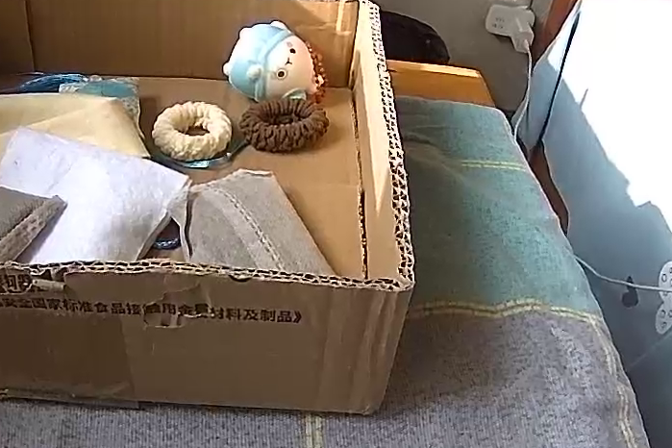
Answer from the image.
**Question:** Which vertical line of a 3x3 composition grid lies farther from the cream cloth seen at (55, 122): right or left?
**Answer:** right

**Question:** Suppose you trimmed away the left half of the picture. Would most of the cream scrunchie seen at (194, 132) remain?
**Answer:** no

